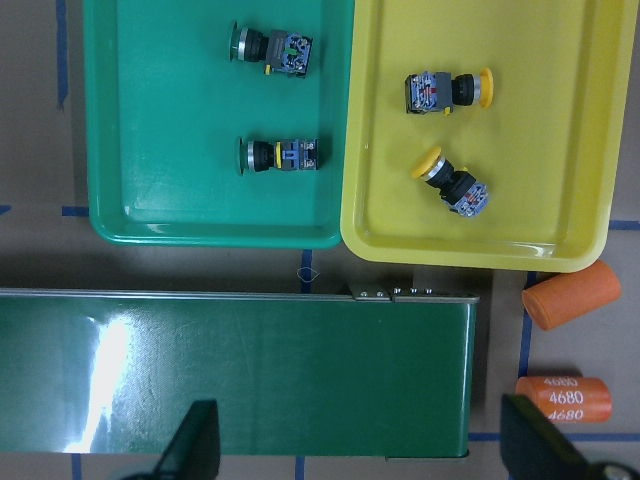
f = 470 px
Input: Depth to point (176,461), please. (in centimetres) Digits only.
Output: 11.1
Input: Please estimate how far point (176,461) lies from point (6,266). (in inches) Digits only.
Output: 18.2
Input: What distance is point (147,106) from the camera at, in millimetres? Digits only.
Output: 453
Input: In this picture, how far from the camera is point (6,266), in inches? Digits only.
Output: 18.6
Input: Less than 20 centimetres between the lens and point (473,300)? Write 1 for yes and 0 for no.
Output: 0
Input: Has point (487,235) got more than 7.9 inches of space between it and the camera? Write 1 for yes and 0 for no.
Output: 1
